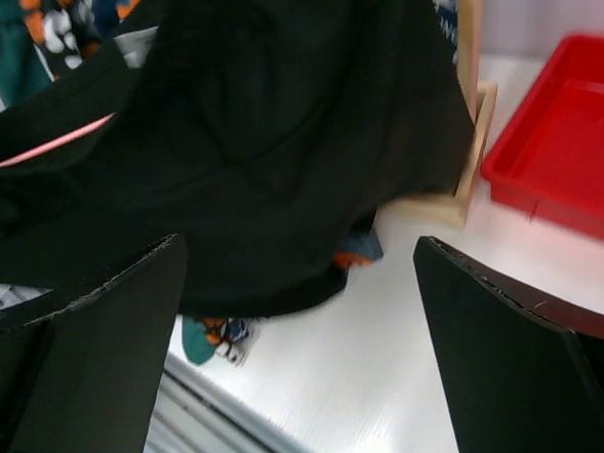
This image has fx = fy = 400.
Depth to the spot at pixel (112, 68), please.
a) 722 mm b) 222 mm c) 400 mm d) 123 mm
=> b
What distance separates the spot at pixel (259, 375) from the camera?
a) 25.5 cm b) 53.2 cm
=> b
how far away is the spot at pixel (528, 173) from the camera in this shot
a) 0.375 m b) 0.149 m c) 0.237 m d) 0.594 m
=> d
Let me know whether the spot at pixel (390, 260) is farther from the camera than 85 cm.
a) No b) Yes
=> a
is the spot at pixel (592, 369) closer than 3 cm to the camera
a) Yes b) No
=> b
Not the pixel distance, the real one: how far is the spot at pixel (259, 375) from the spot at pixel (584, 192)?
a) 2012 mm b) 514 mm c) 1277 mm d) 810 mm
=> b
